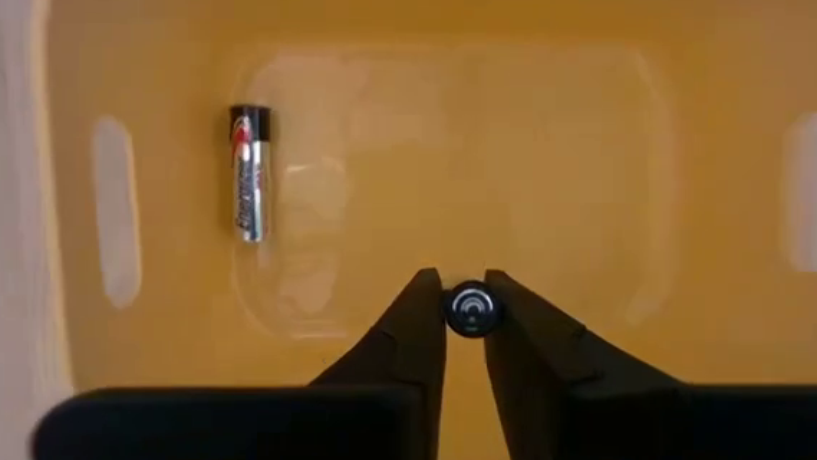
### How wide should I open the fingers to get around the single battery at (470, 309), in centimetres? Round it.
It's about 1 centimetre across.

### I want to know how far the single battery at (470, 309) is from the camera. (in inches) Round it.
Looks like 4 inches.

